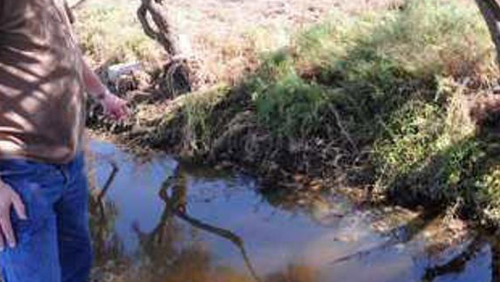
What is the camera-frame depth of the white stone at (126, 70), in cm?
655.1
